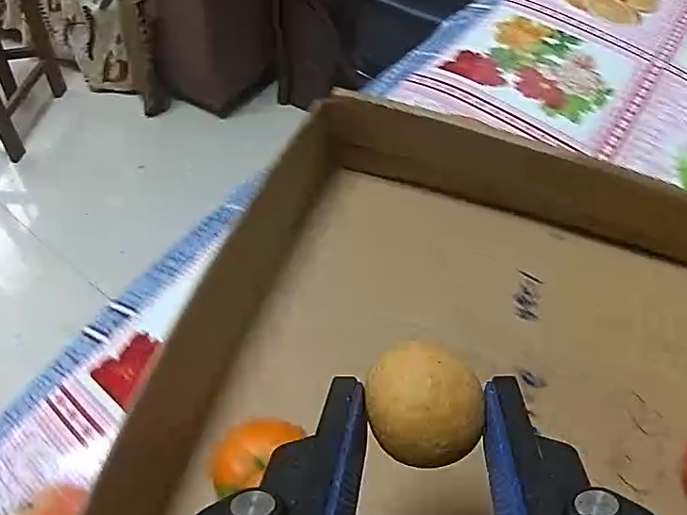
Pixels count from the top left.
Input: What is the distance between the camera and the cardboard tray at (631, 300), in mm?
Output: 234 mm
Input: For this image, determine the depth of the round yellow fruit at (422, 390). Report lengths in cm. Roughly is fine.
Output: 11 cm
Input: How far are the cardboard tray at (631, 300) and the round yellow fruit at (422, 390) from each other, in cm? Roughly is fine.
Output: 15 cm
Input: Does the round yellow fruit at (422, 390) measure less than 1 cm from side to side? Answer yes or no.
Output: no
